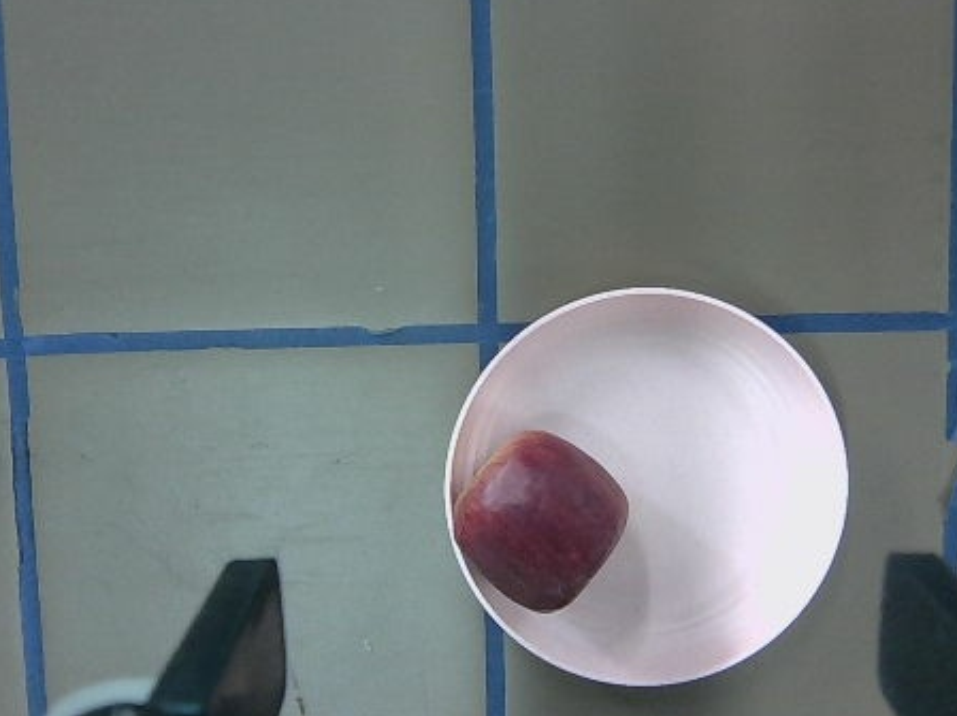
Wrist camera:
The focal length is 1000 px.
Prompt: Work out the vector from the gripper's fingertips to the apple, giving x, y, z in metres along the camera axes x right, y down, z forward.
Response: (0.003, 0.038, 0.275)

